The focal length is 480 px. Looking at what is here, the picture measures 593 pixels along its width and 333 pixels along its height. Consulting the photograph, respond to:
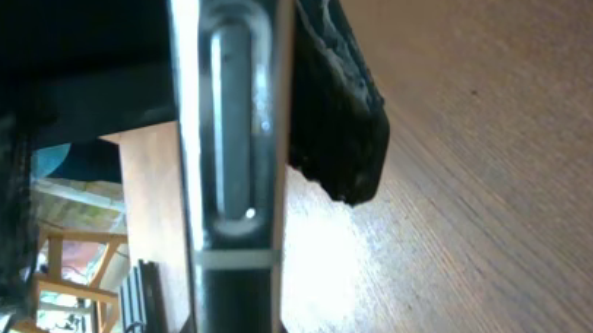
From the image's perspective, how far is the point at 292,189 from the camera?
0.402 m

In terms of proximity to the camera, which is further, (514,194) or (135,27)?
(514,194)

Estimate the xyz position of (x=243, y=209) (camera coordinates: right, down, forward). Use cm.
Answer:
(-0.7, 0.6, 6.2)

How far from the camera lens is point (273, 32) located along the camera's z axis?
2.14 inches

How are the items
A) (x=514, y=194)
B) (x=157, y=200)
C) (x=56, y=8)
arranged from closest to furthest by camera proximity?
(x=56, y=8) < (x=514, y=194) < (x=157, y=200)

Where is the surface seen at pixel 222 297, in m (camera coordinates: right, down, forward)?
(-0.010, 0.018, 0.066)

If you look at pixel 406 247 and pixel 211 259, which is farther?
pixel 406 247

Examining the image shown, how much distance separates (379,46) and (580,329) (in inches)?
9.10

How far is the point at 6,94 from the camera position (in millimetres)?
103

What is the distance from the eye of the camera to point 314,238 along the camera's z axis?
1.195 feet

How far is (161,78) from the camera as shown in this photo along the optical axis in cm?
12.2

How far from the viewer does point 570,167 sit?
244 mm

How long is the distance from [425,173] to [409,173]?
0.012 meters

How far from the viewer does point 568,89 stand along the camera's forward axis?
10.06 inches

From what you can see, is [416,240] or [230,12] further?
[416,240]

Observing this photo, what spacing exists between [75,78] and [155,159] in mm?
562

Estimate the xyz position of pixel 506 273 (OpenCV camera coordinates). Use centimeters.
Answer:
(10.5, 5.4, 25.1)

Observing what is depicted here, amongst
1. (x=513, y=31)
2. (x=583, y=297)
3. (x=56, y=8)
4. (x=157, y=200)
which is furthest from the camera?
(x=157, y=200)

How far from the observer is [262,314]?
0.222 feet

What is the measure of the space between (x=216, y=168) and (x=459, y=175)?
250mm

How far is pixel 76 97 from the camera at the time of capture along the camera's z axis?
114 mm

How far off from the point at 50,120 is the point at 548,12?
26.9 cm

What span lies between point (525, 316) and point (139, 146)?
612 mm
